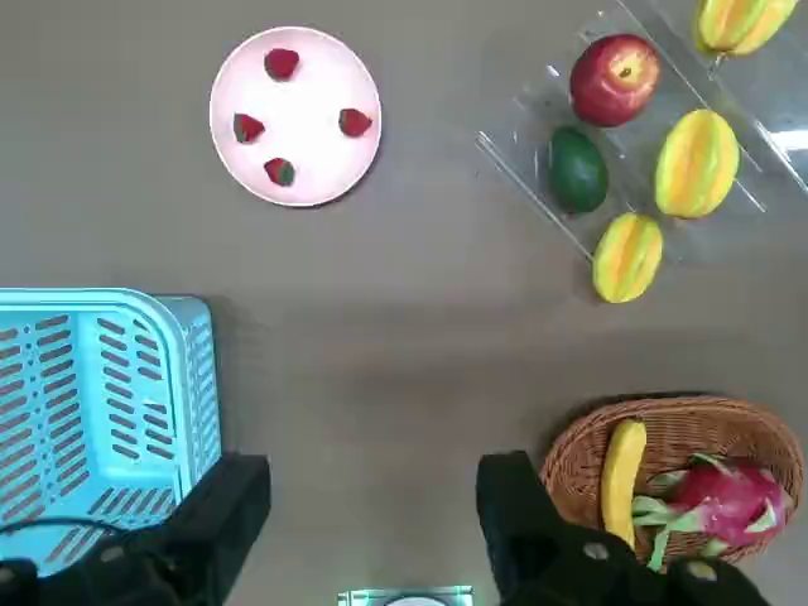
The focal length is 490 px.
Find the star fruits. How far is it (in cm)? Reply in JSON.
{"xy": [626, 258], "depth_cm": 53.8}
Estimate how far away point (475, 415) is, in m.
0.67
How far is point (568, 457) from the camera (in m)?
0.65
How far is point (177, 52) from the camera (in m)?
0.57
